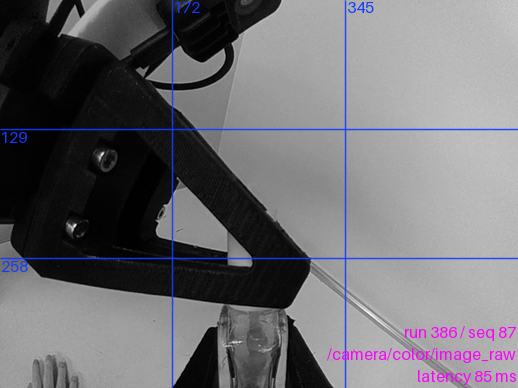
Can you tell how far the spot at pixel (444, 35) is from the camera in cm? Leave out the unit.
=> 37.2
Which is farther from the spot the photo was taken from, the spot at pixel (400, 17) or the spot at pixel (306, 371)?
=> spot at pixel (400, 17)
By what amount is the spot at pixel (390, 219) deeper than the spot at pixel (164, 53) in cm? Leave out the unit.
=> 44.8
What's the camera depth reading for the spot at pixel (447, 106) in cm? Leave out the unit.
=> 40.9
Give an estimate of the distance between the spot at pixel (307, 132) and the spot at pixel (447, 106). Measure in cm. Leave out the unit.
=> 32.8
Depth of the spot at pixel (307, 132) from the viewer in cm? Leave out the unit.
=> 64.3
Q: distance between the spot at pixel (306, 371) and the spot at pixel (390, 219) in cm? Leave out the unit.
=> 54.9
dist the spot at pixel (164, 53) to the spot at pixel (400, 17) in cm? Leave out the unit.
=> 54.7
